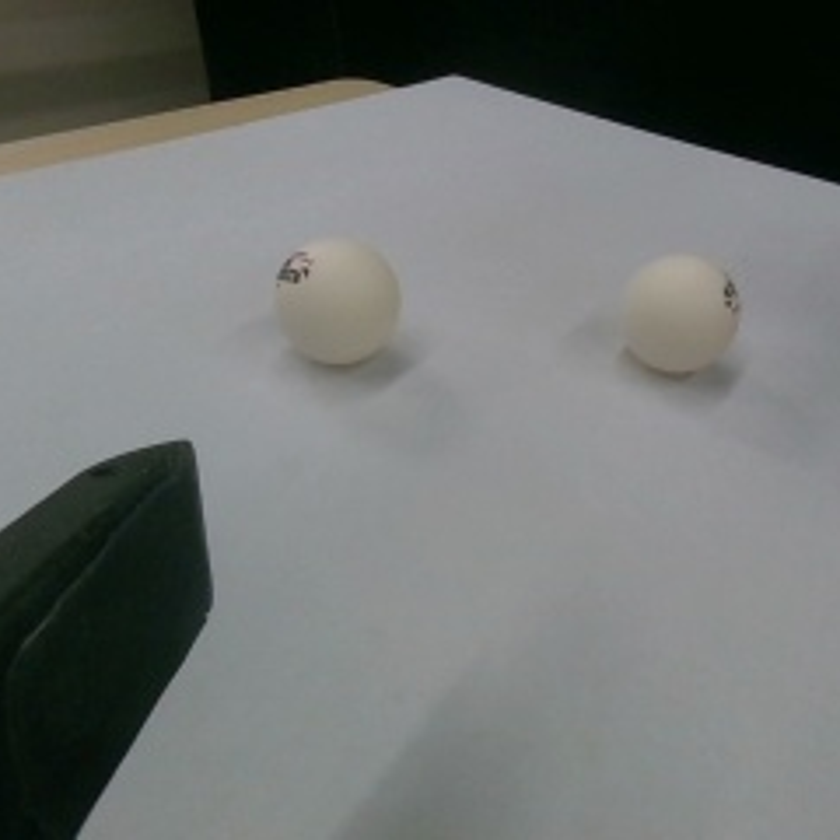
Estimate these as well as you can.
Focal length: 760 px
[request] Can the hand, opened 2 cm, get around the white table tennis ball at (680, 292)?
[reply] no
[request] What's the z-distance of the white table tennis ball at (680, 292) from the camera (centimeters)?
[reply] 24.2 cm
